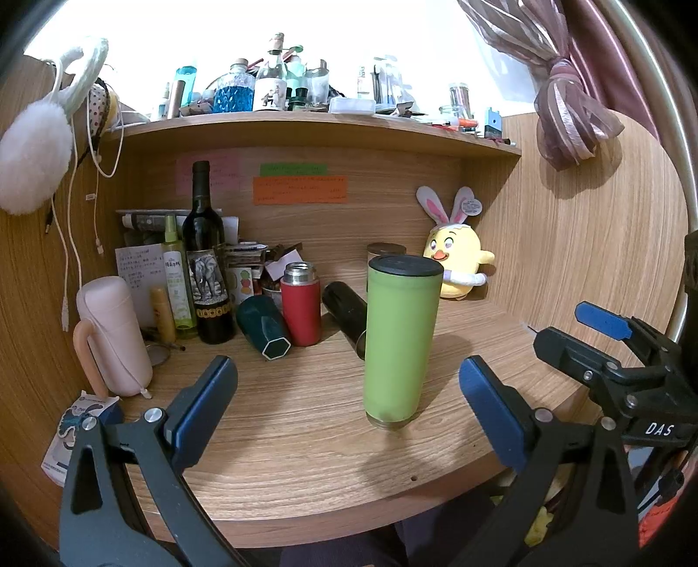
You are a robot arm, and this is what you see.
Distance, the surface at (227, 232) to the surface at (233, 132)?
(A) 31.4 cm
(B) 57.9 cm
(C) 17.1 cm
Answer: C
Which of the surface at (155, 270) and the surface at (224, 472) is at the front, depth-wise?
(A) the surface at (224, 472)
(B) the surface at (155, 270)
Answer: A
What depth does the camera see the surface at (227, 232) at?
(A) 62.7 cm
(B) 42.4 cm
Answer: B
